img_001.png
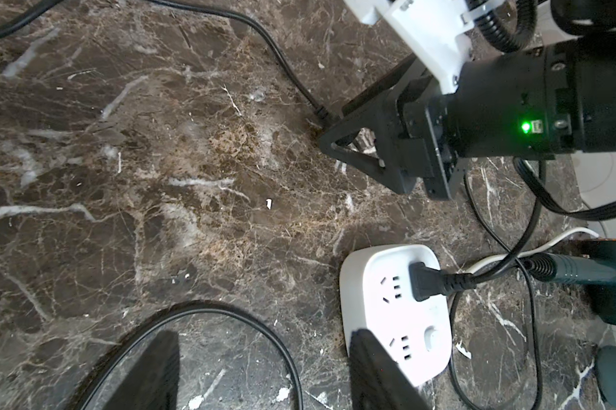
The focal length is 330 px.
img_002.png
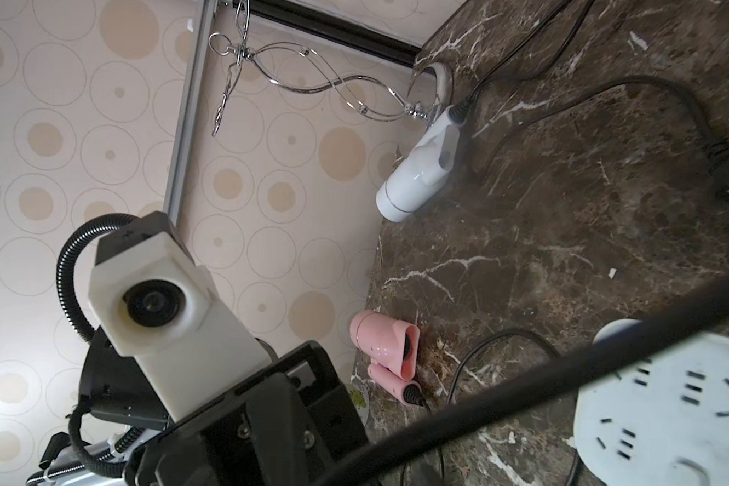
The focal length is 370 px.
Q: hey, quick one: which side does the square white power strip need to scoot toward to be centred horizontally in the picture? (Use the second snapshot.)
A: left
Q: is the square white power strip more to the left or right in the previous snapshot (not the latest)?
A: right
